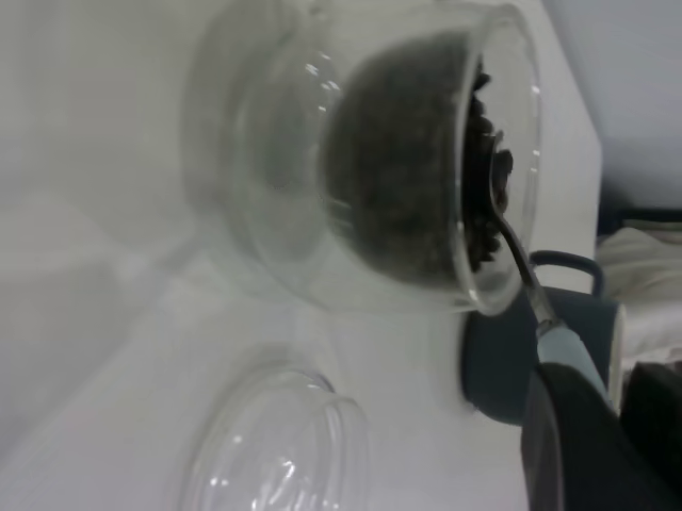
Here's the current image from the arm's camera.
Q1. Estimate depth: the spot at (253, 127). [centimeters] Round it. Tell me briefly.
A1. The camera is separated from the spot at (253, 127) by 22cm.

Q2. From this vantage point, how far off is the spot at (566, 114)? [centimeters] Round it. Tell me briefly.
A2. The spot at (566, 114) appears at a camera distance of 70cm.

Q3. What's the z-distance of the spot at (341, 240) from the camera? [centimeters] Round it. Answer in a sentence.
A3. From the viewpoint of this photo, the spot at (341, 240) is 21cm away.

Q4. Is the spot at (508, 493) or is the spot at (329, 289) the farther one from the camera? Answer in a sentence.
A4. Out of the spot at (508, 493) and the spot at (329, 289), the one further from the camera is the spot at (508, 493).

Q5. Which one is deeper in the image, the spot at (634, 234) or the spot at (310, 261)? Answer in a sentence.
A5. Of the spot at (310, 261) and the spot at (634, 234), the one with the larger depth is the spot at (634, 234).

